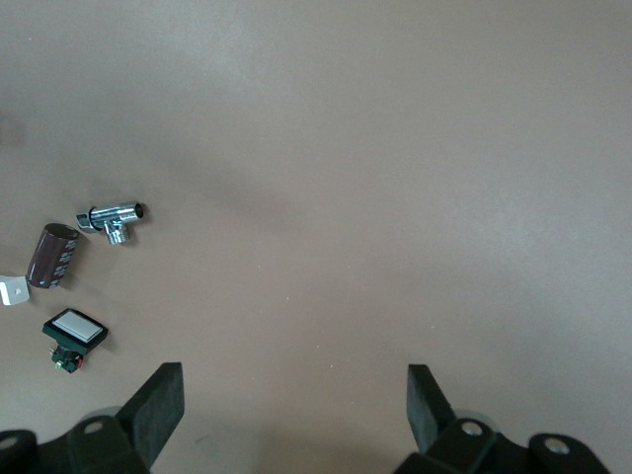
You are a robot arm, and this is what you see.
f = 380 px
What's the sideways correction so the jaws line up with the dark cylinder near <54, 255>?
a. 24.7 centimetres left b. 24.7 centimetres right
a

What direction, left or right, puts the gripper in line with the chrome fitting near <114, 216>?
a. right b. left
b

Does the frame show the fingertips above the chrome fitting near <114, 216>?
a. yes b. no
b

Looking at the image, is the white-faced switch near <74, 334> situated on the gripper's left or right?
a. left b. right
a

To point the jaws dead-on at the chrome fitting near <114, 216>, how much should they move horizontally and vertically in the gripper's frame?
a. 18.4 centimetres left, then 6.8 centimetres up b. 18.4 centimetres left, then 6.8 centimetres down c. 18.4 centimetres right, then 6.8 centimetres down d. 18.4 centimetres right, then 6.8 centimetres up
a

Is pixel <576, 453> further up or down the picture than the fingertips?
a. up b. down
b

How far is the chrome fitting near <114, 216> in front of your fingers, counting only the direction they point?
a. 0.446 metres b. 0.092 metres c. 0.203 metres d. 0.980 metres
c

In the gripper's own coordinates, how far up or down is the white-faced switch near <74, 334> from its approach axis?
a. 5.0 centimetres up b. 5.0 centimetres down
b

